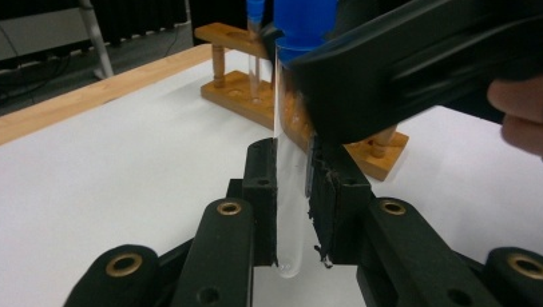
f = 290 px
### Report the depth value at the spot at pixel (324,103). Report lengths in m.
approximately 0.083 m

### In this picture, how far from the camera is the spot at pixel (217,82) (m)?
approximately 0.357 m

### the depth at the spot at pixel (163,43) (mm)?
approximately 2142 mm

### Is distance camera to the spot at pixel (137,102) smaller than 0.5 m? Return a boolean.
true

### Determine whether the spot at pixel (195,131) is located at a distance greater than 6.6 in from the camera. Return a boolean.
true

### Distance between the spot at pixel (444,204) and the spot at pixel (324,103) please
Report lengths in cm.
approximately 22.8 cm

